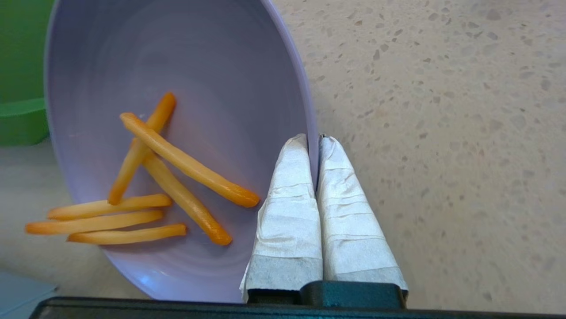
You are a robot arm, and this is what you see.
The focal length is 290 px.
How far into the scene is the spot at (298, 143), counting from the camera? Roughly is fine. Depth: 4 in.
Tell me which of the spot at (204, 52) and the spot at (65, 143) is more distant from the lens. It's the spot at (65, 143).
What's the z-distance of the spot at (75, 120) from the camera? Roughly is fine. The spot at (75, 120) sits about 7 in away.
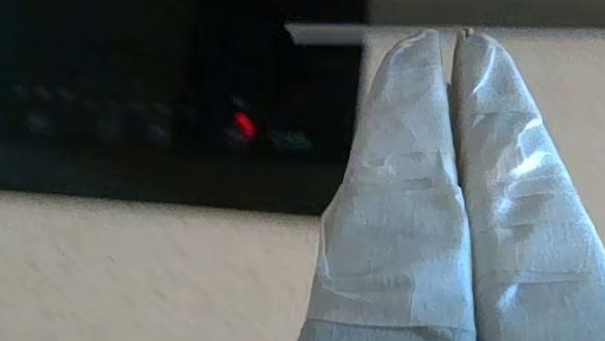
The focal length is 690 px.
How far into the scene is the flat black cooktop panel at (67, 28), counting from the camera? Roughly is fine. Depth: 17 in.
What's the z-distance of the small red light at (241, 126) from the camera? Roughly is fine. The small red light at (241, 126) sits about 15 in away.
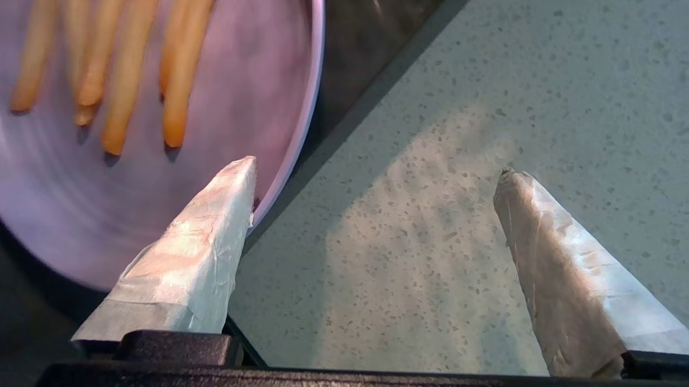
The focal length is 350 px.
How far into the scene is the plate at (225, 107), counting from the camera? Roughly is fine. Depth: 6 in.
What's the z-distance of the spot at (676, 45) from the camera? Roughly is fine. The spot at (676, 45) sits about 6 in away.
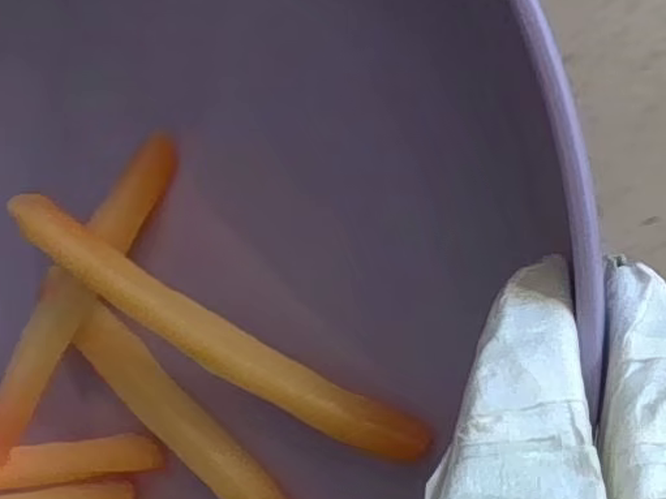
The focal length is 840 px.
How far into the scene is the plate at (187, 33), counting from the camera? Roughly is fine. Depth: 7 in.
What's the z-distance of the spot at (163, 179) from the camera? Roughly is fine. The spot at (163, 179) sits about 8 in away.
